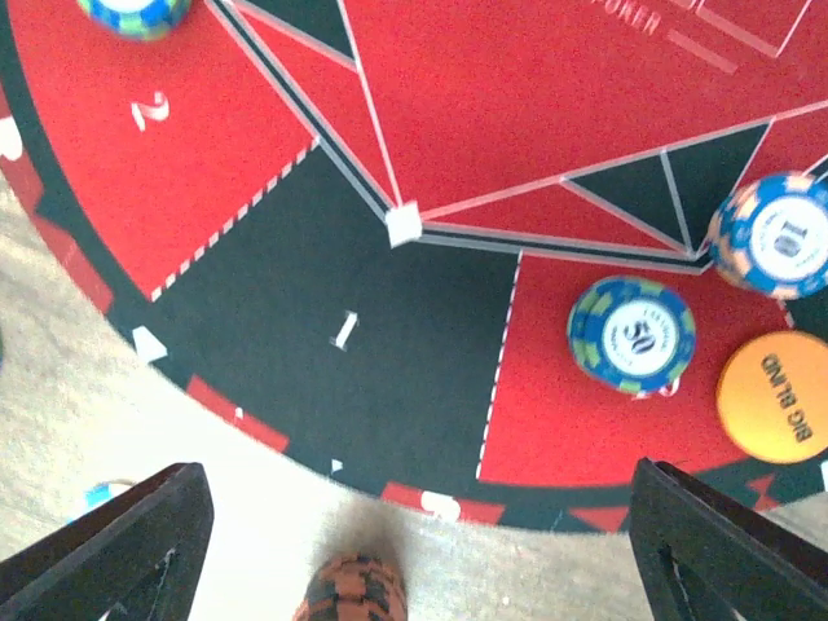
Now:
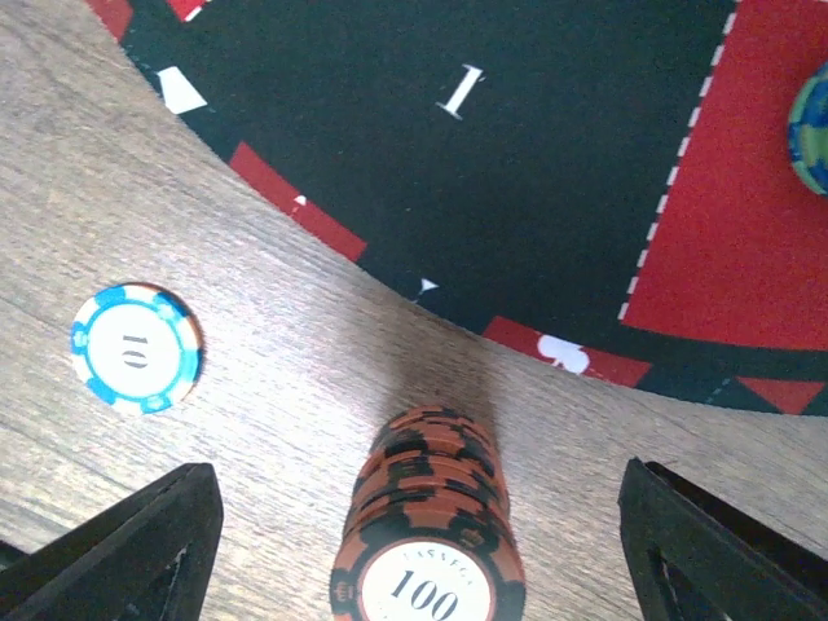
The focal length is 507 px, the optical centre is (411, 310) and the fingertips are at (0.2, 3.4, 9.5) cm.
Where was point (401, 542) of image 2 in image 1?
out of view
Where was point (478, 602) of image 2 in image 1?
out of view
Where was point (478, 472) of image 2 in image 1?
[374, 612]
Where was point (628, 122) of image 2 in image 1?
[461, 342]
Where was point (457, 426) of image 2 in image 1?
[366, 572]
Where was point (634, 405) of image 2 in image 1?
[499, 539]
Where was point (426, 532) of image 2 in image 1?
out of view
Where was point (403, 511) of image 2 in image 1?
out of view
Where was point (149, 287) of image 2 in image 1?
[126, 484]
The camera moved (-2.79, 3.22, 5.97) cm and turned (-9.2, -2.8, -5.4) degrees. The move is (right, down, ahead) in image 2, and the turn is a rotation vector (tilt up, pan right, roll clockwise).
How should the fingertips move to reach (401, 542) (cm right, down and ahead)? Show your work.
In image 1: out of view, so can't triangulate
Depth: about 10.0 cm
Right of the camera = (x - centre x) * depth / focal length = (401 - 411) * 10.0 / 507 = -0.2 cm
Down from the camera = (y - centre y) * depth / focal length = (542 - 310) * 10.0 / 507 = 4.6 cm
From the fingertips = (right, down, depth) - fingertips = (-0.2, 4.6, 10.0) - (0.2, 3.4, 9.5) = (-0.4, 1.2, 0.5) cm
Between the fingers? maybe
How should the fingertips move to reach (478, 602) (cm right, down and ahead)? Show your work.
In image 1: out of view, so can't triangulate
Depth: about 10.1 cm
Right of the camera = (x - centre x) * depth / focal length = (478 - 411) * 10.1 / 507 = 1.3 cm
Down from the camera = (y - centre y) * depth / focal length = (602 - 310) * 10.1 / 507 = 5.8 cm
From the fingertips = (right, down, depth) - fingertips = (1.3, 5.8, 10.1) - (0.2, 3.4, 9.5) = (1.1, 2.4, 0.6) cm
Between the fingers? no
